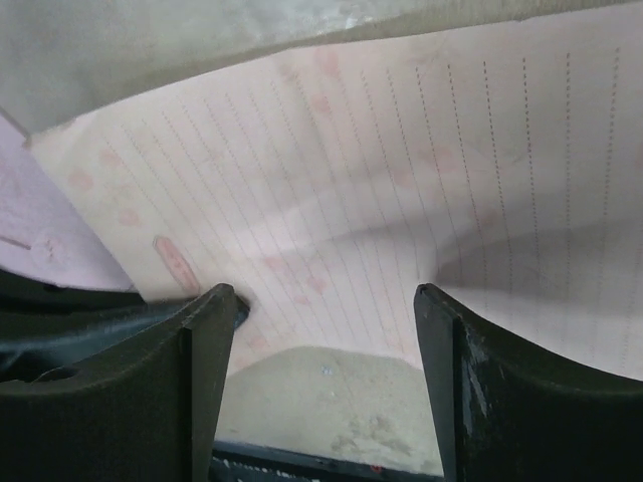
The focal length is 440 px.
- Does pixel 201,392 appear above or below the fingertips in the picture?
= Below.
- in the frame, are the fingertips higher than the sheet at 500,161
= Nope.
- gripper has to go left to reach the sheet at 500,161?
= Nope.
